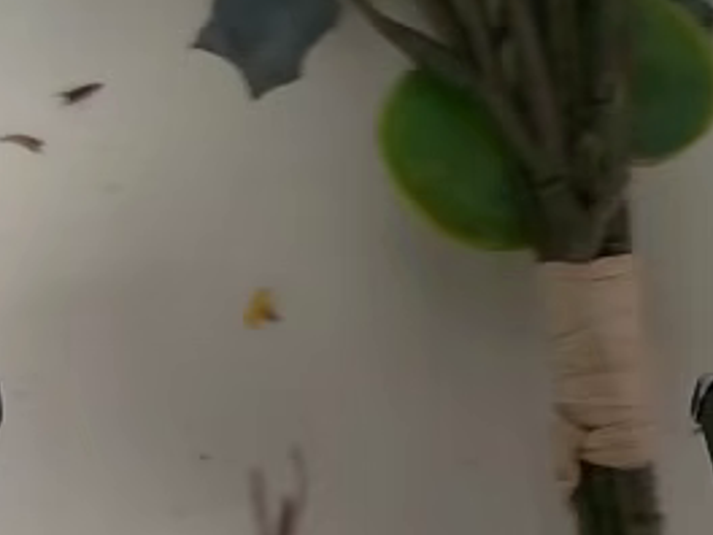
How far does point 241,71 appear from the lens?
178mm

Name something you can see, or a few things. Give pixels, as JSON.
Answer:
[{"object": "pale band", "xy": [603, 358]}]

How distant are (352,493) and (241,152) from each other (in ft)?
0.195

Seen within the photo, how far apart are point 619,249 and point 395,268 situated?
1.44 inches

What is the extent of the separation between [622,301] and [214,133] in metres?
0.072

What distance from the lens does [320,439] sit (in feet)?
0.563

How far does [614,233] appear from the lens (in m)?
0.161

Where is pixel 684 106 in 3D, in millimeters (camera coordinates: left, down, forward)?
(-53, -26, 181)

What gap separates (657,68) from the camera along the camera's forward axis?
0.591ft

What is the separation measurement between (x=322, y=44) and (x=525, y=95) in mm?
40

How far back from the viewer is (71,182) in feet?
0.582

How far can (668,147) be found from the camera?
18.1cm

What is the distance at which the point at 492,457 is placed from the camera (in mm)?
173

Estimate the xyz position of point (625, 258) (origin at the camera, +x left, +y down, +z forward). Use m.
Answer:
(-0.039, -0.001, 0.160)

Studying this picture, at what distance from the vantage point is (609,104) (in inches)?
6.37
